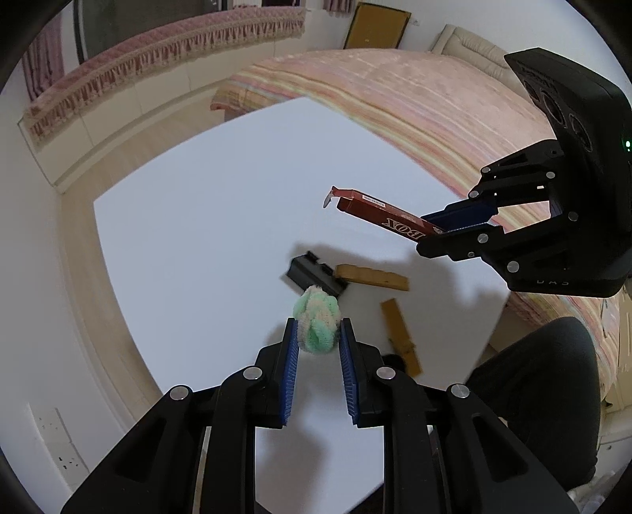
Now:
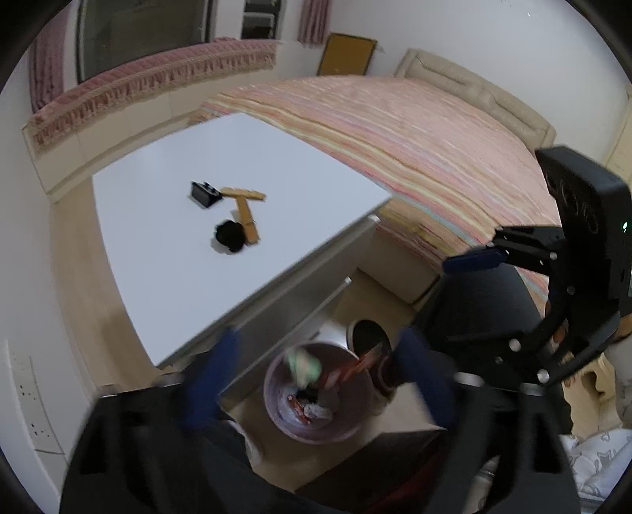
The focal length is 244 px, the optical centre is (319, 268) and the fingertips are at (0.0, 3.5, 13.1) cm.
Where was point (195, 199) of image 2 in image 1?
[291, 281]
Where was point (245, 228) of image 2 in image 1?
[405, 360]
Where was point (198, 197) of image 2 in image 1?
[297, 280]
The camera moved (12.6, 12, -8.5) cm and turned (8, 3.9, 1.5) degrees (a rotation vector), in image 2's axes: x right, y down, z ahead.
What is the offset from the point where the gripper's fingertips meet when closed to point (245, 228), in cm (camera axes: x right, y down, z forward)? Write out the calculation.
Match in image 1: (405, 360)
Lens distortion: small
With the camera's turn undone = (405, 360) rotated by (-8, -3.9, -1.5) degrees = (395, 396)
Shift in y = 396 - 228 = 168 px
Pixels from centre = 396 - 268 = 128 px
Depth = (focal length * move down - pixels from centre * move ahead) / shift = (244 * 12 - 128 * (-8.5)) / 168 = (2928 - (-1088)) / 168 = 4016 / 168 = 23.9 cm
Right of the camera: about -7.5 cm
Down from the camera: about -4.0 cm
Offset = (right, down, depth) - fingertips = (-7.5, -4.0, 23.9) - (0.0, 3.5, 13.1) = (-7.5, -7.5, 10.8) cm
If I closed now, would that point be between the fingertips? no
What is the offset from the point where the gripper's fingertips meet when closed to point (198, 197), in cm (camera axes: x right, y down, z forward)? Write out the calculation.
Match in image 1: (297, 280)
Lens distortion: too large to triangulate
Depth by eye: about 25.7 cm
Right of the camera: about -14.4 cm
Down from the camera: about -8.4 cm
Offset = (right, down, depth) - fingertips = (-14.4, -8.4, 25.7) - (0.0, 3.5, 13.1) = (-14.4, -11.9, 12.6) cm
If I closed now, would that point be between the fingertips? no
